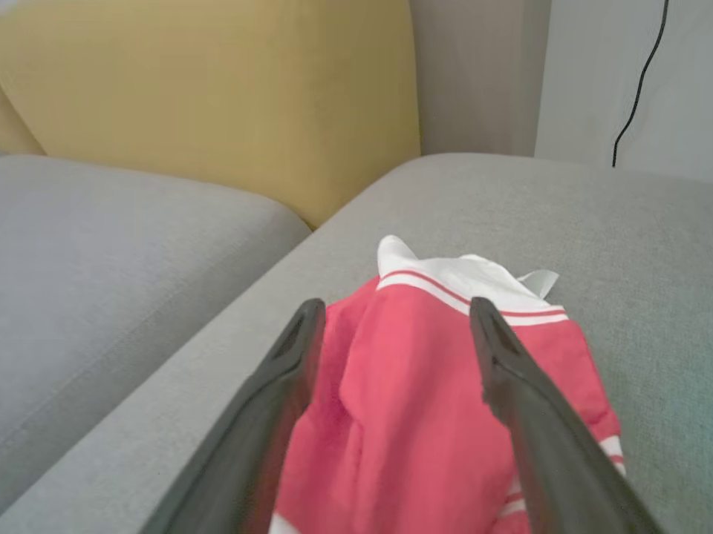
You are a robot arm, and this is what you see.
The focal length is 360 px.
What's the distance from my viewpoint to the surface at column 381, row 72? Use a full sentence.
Answer:
The photo places the surface at column 381, row 72 at a depth of 593 mm.
quick q: the grey sofa seat @ column 591, row 222 under 200 mm from the cam?
Answer:
No.
Calculate the distance from the grey sofa seat @ column 591, row 222 to the surface at column 332, row 17. Use a full sentence.
Answer:
distance from the grey sofa seat @ column 591, row 222 to the surface at column 332, row 17 is roughly 417 mm
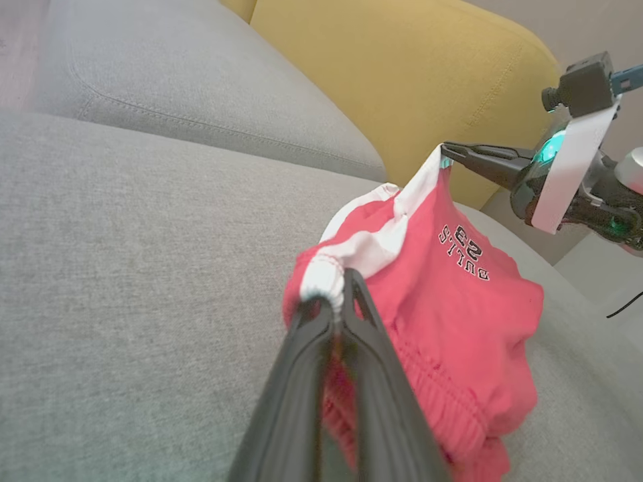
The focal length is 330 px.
What's the distance from my viewpoint to the surface at column 506, row 76? Use a full sentence.
Answer:
The photo places the surface at column 506, row 76 at a depth of 601 mm.
quick q: the surface at column 245, row 193 under 150 mm from the cam?
Answer:
No.
Calculate the distance from the surface at column 506, row 76 to the surface at column 347, row 85. Use a full sentence.
Answer:
distance from the surface at column 506, row 76 to the surface at column 347, row 85 is roughly 370 mm
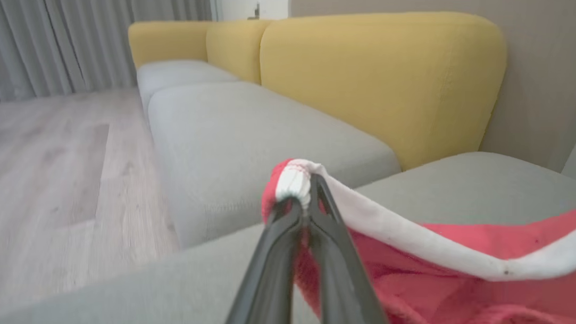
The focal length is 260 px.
What's the distance from my viewpoint to the surface at column 408, row 99? Use a full sentence.
Answer:
The photo places the surface at column 408, row 99 at a depth of 691 mm.
quick q: the surface at column 301, row 99 under 600 mm from the cam?
Answer:
No.
Calculate the distance from the surface at column 69, row 38 to the surface at column 294, row 121. Use a full sentence.
Answer:
distance from the surface at column 69, row 38 to the surface at column 294, row 121 is roughly 3189 mm
